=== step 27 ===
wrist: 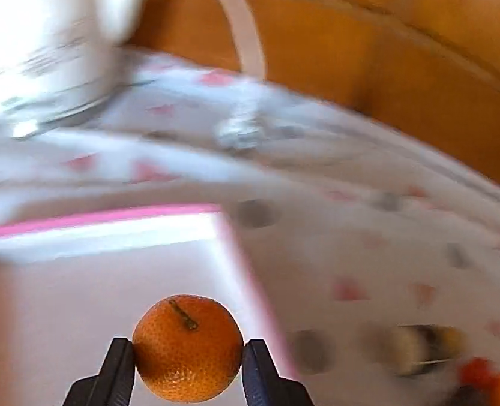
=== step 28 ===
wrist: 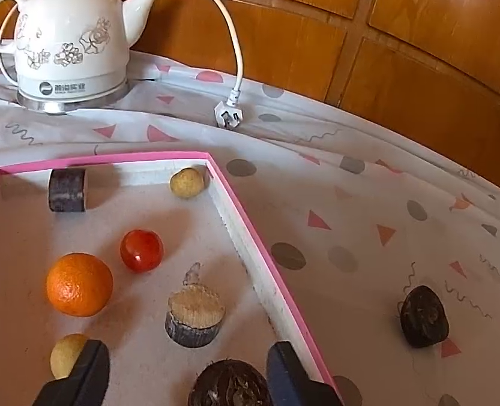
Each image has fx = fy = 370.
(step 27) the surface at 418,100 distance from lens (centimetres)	41.9
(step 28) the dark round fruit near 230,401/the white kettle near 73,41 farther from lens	white kettle
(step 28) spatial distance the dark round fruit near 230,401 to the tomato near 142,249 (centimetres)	11.3
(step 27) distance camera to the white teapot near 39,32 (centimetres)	26.0
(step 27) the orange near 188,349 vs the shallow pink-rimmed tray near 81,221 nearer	orange
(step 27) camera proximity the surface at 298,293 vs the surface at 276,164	surface at 298,293
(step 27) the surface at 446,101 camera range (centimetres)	41.1
